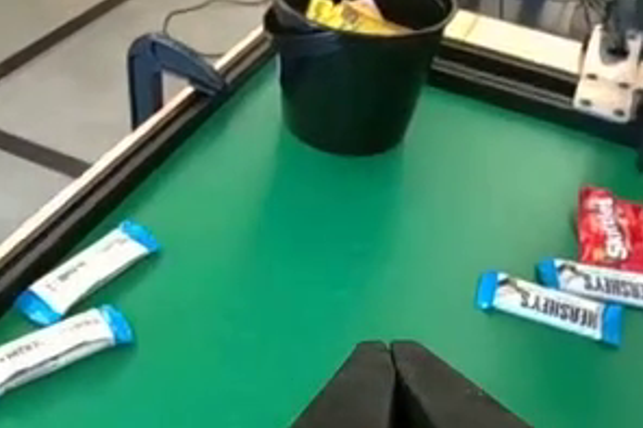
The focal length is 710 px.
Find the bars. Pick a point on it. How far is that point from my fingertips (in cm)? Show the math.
Where the fingertips would meet: at (396, 377), depth ≈ 11.0 cm
Bars: at (576, 303), depth ≈ 47.1 cm
Forward = object depth − fingertip depth = 47.1 − 11.0 = 36.1 cm
Right of the fingertips ≈ 15.5 cm
Down from the fingertips ≈ 1.4 cm
Straight-line distance = √(forward² + right² + down²) = √(36.1² + 15.5² + 1.4²) = 39.3 cm
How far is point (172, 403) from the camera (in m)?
0.393
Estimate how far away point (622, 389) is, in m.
0.429
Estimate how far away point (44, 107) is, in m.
2.065
